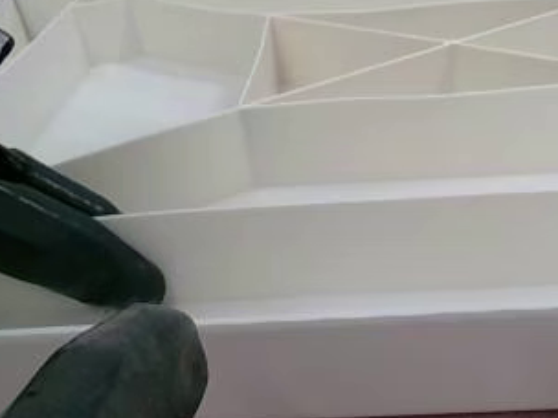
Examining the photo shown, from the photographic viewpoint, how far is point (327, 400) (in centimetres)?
18.2

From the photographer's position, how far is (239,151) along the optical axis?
0.859 feet

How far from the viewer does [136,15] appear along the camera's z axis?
398 millimetres

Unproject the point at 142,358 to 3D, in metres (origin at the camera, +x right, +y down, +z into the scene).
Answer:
(-0.015, 0.017, 0.084)

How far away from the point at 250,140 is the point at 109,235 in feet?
0.225

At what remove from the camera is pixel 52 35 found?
1.224 feet

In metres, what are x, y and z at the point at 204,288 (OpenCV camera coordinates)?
(-0.021, 0.023, 0.219)

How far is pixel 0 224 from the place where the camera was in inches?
7.90

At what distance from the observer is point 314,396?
0.595 ft

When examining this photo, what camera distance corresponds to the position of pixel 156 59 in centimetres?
40.6

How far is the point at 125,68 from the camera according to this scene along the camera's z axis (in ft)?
1.326

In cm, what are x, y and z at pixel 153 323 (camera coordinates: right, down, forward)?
(-1.5, 1.4, 9.3)

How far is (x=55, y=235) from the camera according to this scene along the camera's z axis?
205mm
